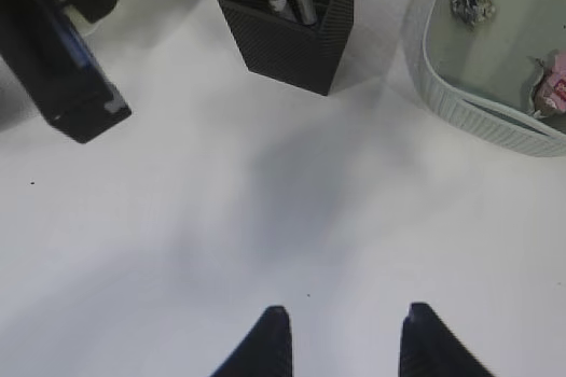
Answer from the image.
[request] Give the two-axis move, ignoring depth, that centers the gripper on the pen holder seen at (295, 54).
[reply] Left 2.7 centimeters / up 1.6 centimeters.
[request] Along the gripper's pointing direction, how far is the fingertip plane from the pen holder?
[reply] About 29.5 centimeters.
